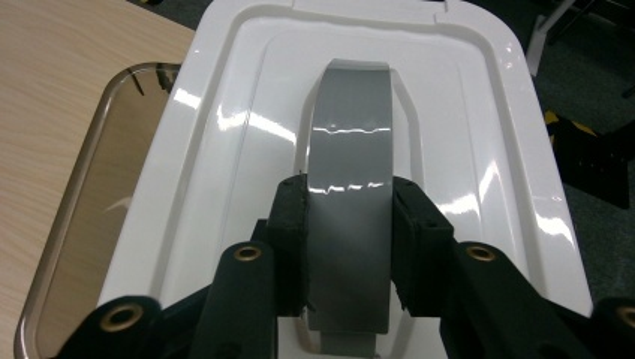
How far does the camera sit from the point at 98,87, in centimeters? 40.3
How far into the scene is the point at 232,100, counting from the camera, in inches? 5.4
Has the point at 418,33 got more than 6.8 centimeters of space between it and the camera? Yes.
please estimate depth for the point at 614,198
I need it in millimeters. 1215
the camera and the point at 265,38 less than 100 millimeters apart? No.
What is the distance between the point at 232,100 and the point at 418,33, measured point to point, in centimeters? 10.2
